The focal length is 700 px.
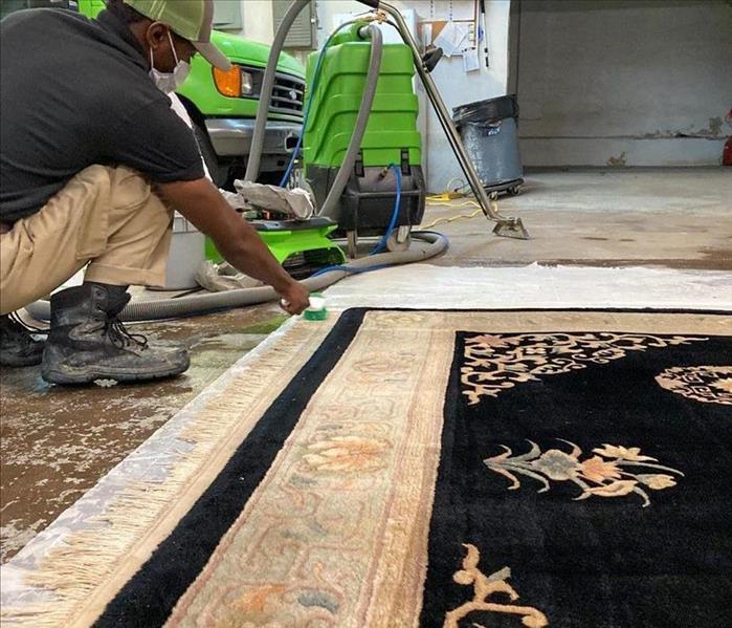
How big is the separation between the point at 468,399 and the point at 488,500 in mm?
370

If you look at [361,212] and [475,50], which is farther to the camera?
[475,50]

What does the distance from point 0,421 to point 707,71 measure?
9296 mm

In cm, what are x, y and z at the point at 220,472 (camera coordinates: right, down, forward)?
(-21, 23, 101)

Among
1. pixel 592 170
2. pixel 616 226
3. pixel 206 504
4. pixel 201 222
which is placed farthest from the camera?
pixel 592 170

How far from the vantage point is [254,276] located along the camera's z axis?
143 cm

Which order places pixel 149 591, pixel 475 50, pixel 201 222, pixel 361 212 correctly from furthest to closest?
1. pixel 475 50
2. pixel 361 212
3. pixel 201 222
4. pixel 149 591

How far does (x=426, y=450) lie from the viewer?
107cm

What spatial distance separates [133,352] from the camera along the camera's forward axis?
150cm

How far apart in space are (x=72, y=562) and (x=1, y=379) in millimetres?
888

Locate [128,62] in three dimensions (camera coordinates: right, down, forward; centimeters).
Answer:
(-40, -43, 119)

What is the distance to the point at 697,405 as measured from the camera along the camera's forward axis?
4.03ft

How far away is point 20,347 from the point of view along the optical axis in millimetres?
1620

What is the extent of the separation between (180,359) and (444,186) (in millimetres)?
4682

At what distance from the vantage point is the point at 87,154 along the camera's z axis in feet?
4.03

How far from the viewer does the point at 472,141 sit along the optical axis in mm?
5348

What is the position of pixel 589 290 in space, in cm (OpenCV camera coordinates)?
(70, -7, 219)

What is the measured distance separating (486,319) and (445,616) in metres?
1.21

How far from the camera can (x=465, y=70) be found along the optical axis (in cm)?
580

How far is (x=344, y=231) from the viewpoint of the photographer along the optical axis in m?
3.05

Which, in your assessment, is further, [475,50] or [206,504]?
[475,50]

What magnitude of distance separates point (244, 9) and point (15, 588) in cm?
580
